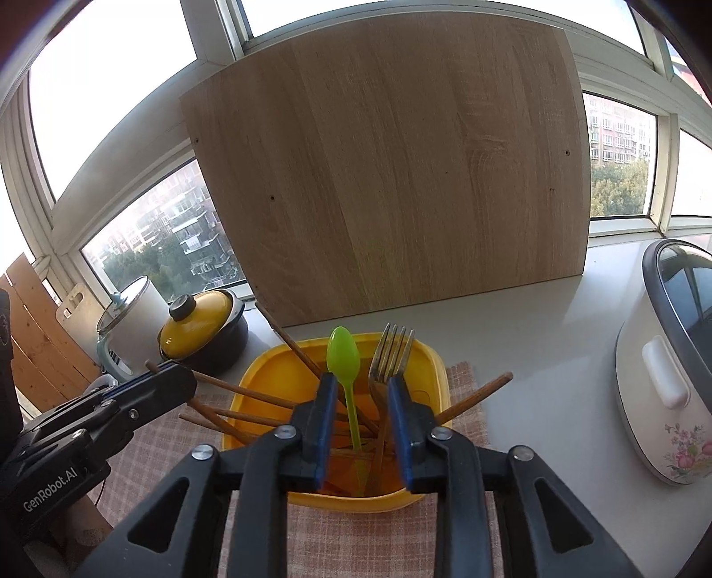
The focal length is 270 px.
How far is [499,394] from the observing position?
269 mm

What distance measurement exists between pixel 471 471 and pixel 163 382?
0.130m

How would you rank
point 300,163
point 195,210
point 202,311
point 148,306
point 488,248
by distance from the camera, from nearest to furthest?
point 300,163
point 488,248
point 202,311
point 148,306
point 195,210

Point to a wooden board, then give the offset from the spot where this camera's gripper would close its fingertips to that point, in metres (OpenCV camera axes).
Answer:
(390, 178), offset (0.039, -0.195, 0.175)

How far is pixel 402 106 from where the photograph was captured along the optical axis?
0.249 metres

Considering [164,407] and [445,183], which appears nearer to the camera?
[164,407]

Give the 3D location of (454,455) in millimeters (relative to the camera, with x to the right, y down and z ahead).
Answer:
(28, 43, 68)

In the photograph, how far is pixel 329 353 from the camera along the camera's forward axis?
7.01 inches

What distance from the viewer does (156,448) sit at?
1.013 ft

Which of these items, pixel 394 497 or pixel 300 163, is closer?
pixel 394 497

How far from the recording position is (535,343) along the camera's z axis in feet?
0.981

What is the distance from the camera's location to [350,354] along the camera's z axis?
176mm

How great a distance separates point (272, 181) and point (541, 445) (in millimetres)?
437

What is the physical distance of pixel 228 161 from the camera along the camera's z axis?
0.959 ft

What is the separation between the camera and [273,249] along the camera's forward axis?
0.367m

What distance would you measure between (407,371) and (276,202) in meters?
0.271

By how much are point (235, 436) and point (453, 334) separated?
0.956ft

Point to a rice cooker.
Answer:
(667,377)

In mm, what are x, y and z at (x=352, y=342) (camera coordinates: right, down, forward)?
(-4, 22, 180)
